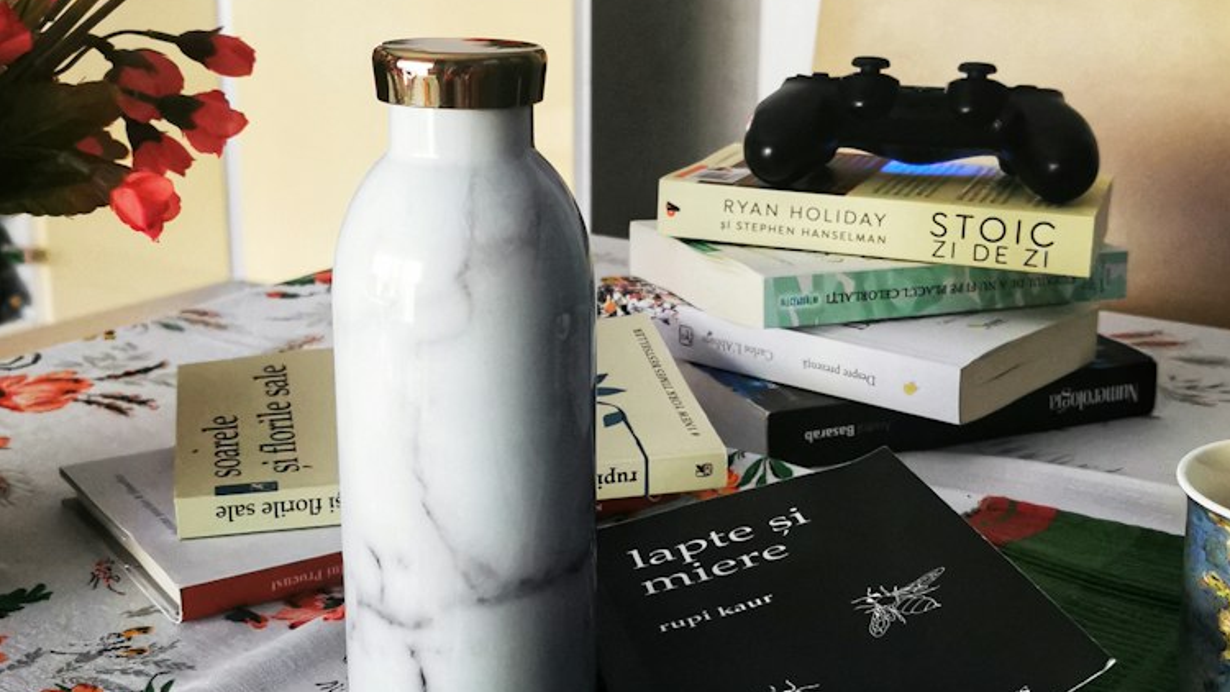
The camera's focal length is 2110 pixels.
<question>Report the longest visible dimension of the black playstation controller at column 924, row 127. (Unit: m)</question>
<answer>0.161 m.</answer>
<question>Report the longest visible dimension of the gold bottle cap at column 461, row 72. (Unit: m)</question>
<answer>0.050 m.</answer>
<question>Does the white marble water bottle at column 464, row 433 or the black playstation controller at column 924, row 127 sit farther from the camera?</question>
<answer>The black playstation controller.</answer>
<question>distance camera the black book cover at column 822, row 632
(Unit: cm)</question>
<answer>70.8 cm.</answer>
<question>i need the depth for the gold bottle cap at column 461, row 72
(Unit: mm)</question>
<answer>621 mm.</answer>
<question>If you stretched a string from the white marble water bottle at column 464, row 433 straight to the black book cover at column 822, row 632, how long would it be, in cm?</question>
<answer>15.2 cm.</answer>
